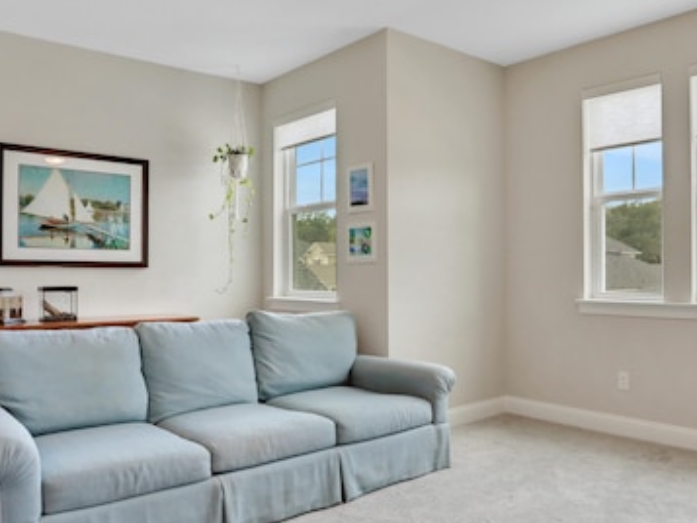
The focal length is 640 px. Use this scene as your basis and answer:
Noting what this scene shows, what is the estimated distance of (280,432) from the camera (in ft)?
9.73

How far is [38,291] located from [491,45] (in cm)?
352

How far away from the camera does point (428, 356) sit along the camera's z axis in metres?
4.41

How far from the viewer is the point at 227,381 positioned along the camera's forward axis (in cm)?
339

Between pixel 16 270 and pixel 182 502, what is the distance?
2.52 meters

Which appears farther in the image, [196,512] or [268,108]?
[268,108]

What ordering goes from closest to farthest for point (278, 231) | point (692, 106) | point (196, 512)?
point (196, 512) < point (692, 106) < point (278, 231)

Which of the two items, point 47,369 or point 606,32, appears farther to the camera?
point 606,32

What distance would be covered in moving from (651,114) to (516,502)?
2.61m

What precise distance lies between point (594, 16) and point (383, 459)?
9.62 ft

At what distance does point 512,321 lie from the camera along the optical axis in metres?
4.83

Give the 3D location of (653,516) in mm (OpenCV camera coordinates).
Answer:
(1366, 1141, 2769)

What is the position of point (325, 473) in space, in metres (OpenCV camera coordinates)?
(-0.10, 1.00, 3.07)

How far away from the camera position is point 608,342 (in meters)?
4.18

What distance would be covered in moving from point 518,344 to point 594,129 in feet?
5.45

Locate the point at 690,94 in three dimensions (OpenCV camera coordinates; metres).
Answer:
(2.08, -1.02, 3.75)

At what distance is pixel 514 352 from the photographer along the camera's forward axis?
4.81 meters

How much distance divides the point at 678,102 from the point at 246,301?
11.7 feet

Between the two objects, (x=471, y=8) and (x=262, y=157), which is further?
(x=262, y=157)

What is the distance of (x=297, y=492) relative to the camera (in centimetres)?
297

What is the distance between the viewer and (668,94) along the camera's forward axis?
152 inches

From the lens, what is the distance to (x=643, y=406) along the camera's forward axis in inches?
157

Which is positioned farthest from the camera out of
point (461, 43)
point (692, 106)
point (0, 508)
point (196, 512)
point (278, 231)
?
point (278, 231)
